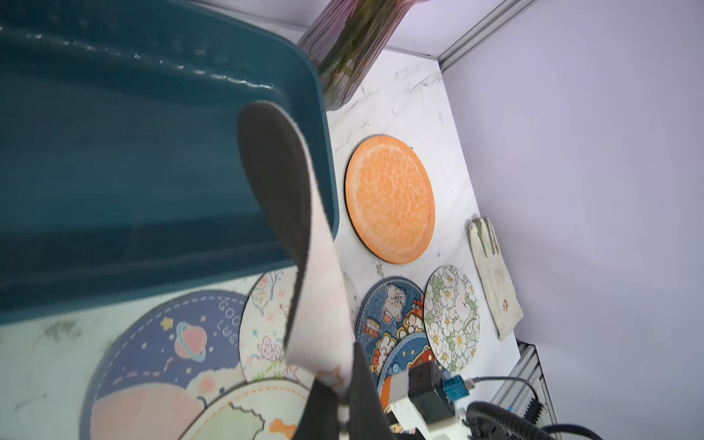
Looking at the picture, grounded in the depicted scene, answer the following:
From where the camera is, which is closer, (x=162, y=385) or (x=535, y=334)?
(x=162, y=385)

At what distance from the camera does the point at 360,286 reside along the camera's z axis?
0.37 m

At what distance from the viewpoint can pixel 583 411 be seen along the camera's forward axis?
1.914 ft

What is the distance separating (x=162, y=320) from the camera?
24.0 centimetres

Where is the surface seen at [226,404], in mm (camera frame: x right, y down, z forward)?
(-127, 183, 257)

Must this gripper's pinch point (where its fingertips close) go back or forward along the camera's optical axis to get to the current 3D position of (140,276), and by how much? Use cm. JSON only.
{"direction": "forward", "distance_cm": 13.2}

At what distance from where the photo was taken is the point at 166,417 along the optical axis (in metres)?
0.23

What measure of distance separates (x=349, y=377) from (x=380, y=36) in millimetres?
317

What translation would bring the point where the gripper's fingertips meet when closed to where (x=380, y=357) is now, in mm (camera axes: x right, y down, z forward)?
(48, 147, 275)

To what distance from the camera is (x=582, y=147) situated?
0.49 meters

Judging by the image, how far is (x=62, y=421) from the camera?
197mm

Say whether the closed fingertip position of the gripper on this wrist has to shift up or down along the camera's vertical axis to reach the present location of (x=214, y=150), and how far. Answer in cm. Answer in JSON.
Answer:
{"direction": "up", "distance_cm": 12.2}

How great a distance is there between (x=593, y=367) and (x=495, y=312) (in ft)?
0.82

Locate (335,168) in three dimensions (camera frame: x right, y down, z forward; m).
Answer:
(-0.020, -0.071, 0.386)

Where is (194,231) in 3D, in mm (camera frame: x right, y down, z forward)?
(-163, 15, 263)

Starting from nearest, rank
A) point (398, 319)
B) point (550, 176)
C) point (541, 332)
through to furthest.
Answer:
point (398, 319) < point (550, 176) < point (541, 332)

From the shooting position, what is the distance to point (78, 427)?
0.659ft

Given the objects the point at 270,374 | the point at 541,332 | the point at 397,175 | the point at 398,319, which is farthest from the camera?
the point at 541,332

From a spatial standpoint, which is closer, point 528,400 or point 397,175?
point 397,175

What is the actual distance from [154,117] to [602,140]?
71.6 centimetres

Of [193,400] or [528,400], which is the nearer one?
[193,400]

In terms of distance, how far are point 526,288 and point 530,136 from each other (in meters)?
0.34

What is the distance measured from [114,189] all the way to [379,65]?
1.487ft

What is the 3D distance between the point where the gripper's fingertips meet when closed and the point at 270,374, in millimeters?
240

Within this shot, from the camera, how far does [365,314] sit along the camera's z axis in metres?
0.36

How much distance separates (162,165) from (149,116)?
1.97 inches

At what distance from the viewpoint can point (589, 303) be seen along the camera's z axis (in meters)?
0.53
